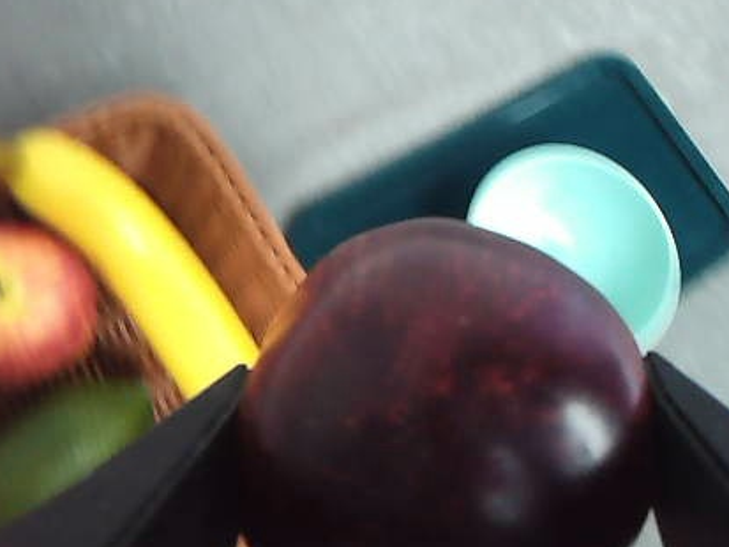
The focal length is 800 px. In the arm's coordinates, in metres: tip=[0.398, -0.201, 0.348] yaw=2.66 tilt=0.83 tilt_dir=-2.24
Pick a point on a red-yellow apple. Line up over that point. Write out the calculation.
Red-yellow apple: at (6, 295)
Where the gripper would land: (455, 382)
Error right in the image ≈ -0.143 m
Error up in the image ≈ 0.081 m
Image right, in the arm's axes = (cos(yaw), sin(yaw)) = (cos(2.66), sin(2.66)) = (-0.886, 0.463)
Image up, in the arm's axes = (-sin(yaw), cos(yaw)) = (-0.463, -0.886)
Move = error right × image right + error up × image up = -0.143 × (-0.886, 0.463) + 0.081 × (-0.463, -0.886) = (0.089, -0.138) m
New position = tip + move = (0.398, -0.201) + (0.089, -0.138) = (0.487, -0.339) m
Length of the move = √(0.089² + (-0.138)²) = 0.164 m
Lined up before the move (within 0.02 m)? 0.164 ≥ 0.02, so no
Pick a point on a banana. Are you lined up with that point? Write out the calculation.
Banana: at (69, 187)
Where the gripper would land: (455, 382)
Error right in the image ≈ -0.128 m
Error up in the image ≈ 0.132 m
Image right, in the arm's axes = (cos(yaw), sin(yaw)) = (cos(2.66), sin(2.66)) = (-0.886, 0.463)
Image up, in the arm's axes = (-sin(yaw), cos(yaw)) = (-0.463, -0.886)
Move = error right × image right + error up × image up = -0.128 × (-0.886, 0.463) + 0.132 × (-0.463, -0.886) = (0.052, -0.176) m
New position = tip + move = (0.398, -0.201) + (0.052, -0.176) = (0.450, -0.377) m
Length of the move = √(0.052² + (-0.176)²) = 0.184 m
Lined up (within 0.02 m)? 0.184 ≥ 0.02, so no
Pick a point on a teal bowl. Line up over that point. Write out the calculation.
Teal bowl: at (560, 198)
Where the gripper would land: (455, 382)
Error right in the image ≈ 0.125 m
Error up in the image ≈ 0.176 m
Image right, in the arm's axes = (cos(yaw), sin(yaw)) = (cos(2.66), sin(2.66)) = (-0.886, 0.463)
Image up, in the arm's axes = (-sin(yaw), cos(yaw)) = (-0.463, -0.886)
Move = error right × image right + error up × image up = 0.125 × (-0.886, 0.463) + 0.176 × (-0.463, -0.886) = (-0.192, -0.098) m
New position = tip + move = (0.398, -0.201) + (-0.192, -0.098) = (0.206, -0.299) m
Length of the move = √((-0.192)² + (-0.098)²) = 0.216 m
Lined up before the move (within 0.02 m)? 0.216 ≥ 0.02, so no
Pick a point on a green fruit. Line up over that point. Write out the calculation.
Green fruit: at (80, 426)
Where the gripper would land: (455, 382)
Error right in the image ≈ -0.110 m
Error up in the image ≈ 0.033 m, ignoring height (the point only appears below the landing spot because of the viewpoint)
Image right, in the arm's axes = (cos(yaw), sin(yaw)) = (cos(2.66), sin(2.66)) = (-0.886, 0.463)
Image up, in the arm's axes = (-sin(yaw), cos(yaw)) = (-0.463, -0.886)
Move = error right × image right + error up × image up = -0.110 × (-0.886, 0.463) + 0.033 × (-0.463, -0.886) = (0.082, -0.080) m
New position = tip + move = (0.398, -0.201) + (0.082, -0.080) = (0.480, -0.281) m
Length of the move = √(0.082² + (-0.080)²) = 0.115 m
Lined up before the move (within 0.02 m)? 0.115 ≥ 0.02, so no
